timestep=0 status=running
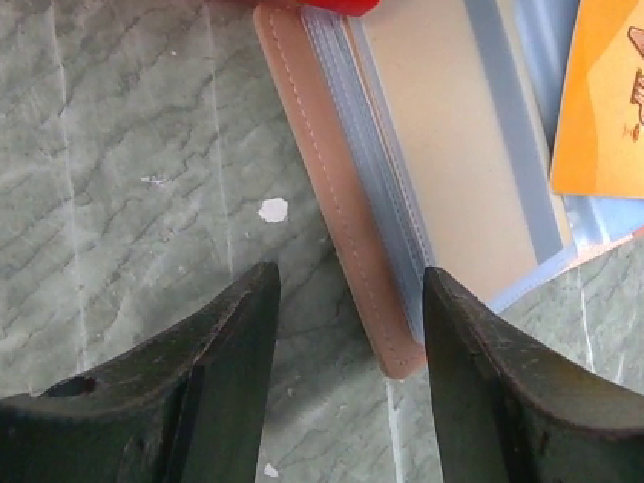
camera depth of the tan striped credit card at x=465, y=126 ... 15.8cm.
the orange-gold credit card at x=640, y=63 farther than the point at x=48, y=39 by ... 3.3cm.
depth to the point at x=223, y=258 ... 15.3cm.
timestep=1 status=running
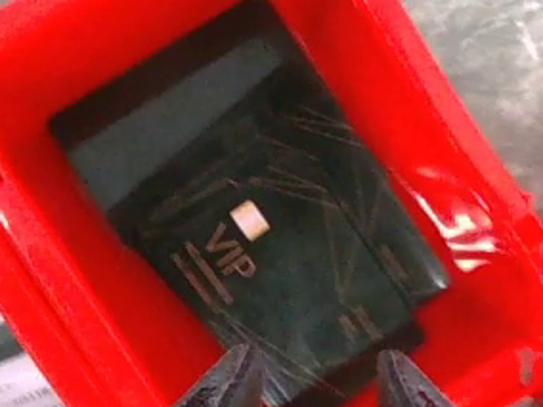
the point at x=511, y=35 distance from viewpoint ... 28.4cm.
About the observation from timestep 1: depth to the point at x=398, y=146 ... 24.7cm.
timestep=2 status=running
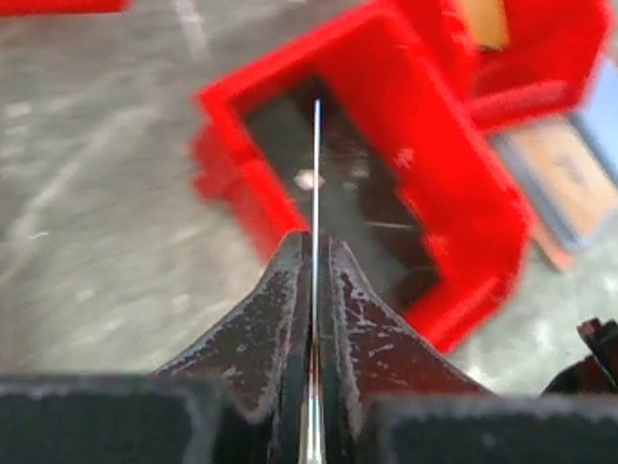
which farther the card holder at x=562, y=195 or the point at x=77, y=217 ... The card holder at x=562, y=195.
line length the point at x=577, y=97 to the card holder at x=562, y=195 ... 6.3cm.
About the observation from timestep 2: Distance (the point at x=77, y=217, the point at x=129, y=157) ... 4.1cm.
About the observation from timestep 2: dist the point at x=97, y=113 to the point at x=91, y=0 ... 5.7cm.
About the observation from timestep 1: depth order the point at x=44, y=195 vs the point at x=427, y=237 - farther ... The point at x=427, y=237.
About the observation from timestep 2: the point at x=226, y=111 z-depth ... 30.9cm.
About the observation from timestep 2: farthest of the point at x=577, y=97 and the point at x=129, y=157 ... The point at x=577, y=97.
